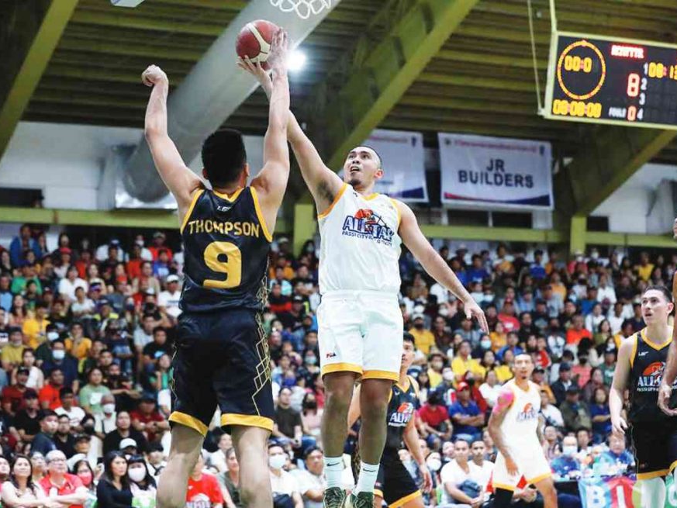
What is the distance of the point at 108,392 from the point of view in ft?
54.7

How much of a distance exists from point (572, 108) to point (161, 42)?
8.08 m

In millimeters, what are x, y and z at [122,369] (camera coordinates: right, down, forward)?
(-3379, 1805, 17794)

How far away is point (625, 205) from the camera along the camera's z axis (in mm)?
27710

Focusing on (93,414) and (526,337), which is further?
(526,337)

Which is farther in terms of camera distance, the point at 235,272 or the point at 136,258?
the point at 136,258

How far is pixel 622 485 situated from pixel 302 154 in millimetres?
9105

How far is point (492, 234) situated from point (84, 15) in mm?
10910

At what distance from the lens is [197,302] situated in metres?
6.05

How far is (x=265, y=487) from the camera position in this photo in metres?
5.88

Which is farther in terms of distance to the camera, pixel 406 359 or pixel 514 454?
pixel 514 454

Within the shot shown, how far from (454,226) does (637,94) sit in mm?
9570

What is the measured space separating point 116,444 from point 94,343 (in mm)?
2804

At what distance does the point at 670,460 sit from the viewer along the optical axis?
9.08 m

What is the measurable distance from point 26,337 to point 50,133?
20.5 feet

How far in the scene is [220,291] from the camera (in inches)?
238

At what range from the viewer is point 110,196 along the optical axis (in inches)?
880

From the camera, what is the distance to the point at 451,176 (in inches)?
969

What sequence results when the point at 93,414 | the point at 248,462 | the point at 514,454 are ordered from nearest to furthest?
the point at 248,462, the point at 514,454, the point at 93,414

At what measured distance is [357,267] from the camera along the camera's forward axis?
25.1ft

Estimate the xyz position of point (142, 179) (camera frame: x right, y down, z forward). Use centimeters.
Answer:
(-365, -138, 2117)

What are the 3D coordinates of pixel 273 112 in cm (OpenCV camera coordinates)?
(-36, -78, 626)

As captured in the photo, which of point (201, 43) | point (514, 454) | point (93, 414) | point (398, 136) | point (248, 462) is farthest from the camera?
point (398, 136)
